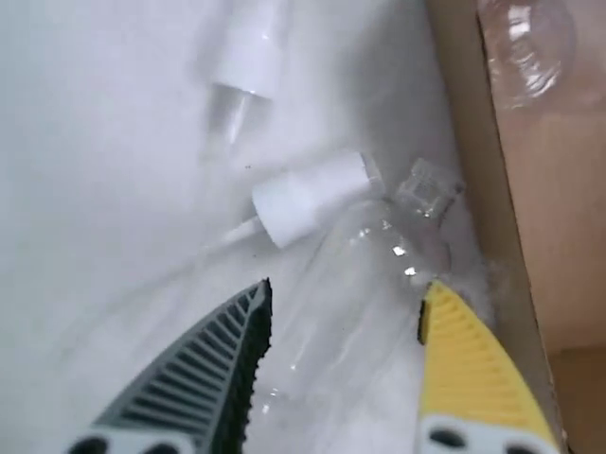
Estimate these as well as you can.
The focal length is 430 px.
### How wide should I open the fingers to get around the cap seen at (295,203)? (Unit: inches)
0.8 inches wide.

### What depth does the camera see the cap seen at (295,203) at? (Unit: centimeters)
Roughly 16.5 centimeters.

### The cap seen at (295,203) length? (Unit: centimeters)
My estimate is 4.8 centimeters.

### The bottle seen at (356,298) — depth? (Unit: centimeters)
It's about 17.1 centimeters away.

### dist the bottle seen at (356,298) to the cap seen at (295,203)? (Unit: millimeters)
It's about 45 millimeters.

